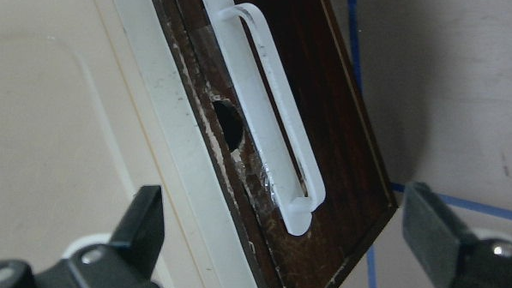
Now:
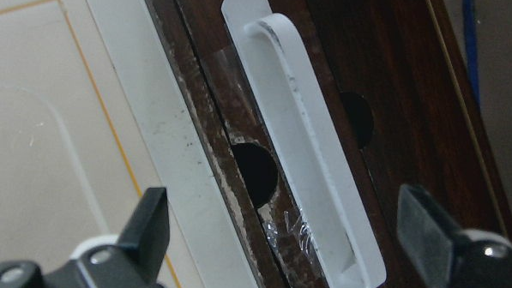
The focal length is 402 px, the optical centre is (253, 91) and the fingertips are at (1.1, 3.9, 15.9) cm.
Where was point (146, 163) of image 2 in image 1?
[149, 109]
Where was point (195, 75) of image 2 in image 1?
[185, 43]
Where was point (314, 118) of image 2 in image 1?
[277, 75]
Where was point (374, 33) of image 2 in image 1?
[296, 32]
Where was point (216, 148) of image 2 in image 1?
[202, 101]
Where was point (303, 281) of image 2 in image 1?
[264, 210]
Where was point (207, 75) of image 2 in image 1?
[194, 44]
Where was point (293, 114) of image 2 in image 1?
[254, 80]
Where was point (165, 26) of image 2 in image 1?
[164, 3]
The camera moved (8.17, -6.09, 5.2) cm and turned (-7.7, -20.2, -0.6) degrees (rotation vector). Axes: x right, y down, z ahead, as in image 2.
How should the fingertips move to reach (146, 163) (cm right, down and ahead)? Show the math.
Same point in image 1: (149, 109)
Lens distortion: small
Without the rotation = (149, 109) rotated by (7.7, 20.2, 0.6) degrees = (293, 54)
Shift in x = 293 − 146 = 147 px
Pixels from centre = 293 − 253 = 40 px
Depth = (focal length × move right − pixels from centre × move ahead) / shift = (402 × 8.17 − 40 × 5.2) / 147 = (3284.34 − 208) / 147 = 3076.34 / 147 = 20.9 cm
Right of the camera = (x − centre x) × depth / focal length = (146 − 253) × 20.9 / 402 = -5.6 cm
Down from the camera = (y − centre y) × depth / focal length = (163 − 91) × 20.9 / 402 = 3.7 cm
From the fingertips = (right, down, depth) − fingertips = (-5.6, 3.7, 20.9) − (1.1, 3.9, 15.9) = (-6.7, -0.2, 5.0) cm
Between the fingers? no
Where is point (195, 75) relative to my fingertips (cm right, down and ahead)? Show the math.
Same point in image 1: (185, 43)
Lens distortion: small
Without the rotation = (185, 43) rotated by (7.7, 20.2, 0.6) degrees = (329, -14)
Shift in x = 329 − 195 = 134 px
Pixels from centre = 329 − 253 = 76 px
Depth = (focal length × move right − pixels from centre × move ahead) / shift = (402 × 8.17 − 76 × 5.2) / 134 = (3284.34 − 395.2) / 134 = 2889.14 / 134 = 21.6 cm
Right of the camera = (x − centre x) × depth / focal length = (195 − 253) × 21.6 / 402 = -3.1 cm
Down from the camera = (y − centre y) × depth / focal length = (75 − 91) × 21.6 / 402 = -0.9 cm
From the fingertips = (right, down, depth) − fingertips = (-3.1, -0.9, 21.6) − (1.1, 3.9, 15.9) = (-4.2, -4.8, 5.7) cm
Between the fingers? no
